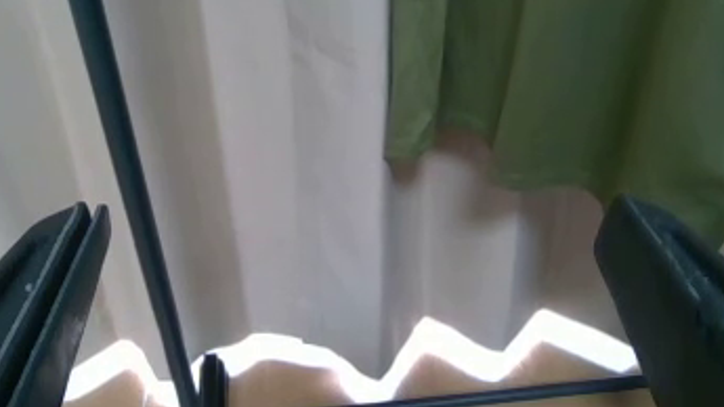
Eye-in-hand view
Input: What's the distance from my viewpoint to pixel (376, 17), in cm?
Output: Around 60.3 cm.
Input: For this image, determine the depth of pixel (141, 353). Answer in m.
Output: I'd say 0.932 m.
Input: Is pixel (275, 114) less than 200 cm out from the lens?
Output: Yes
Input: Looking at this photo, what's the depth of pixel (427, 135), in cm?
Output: 67.3 cm, roughly.
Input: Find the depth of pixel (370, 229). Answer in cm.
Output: It's roughly 74.8 cm from the lens.
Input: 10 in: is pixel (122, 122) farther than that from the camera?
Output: Yes
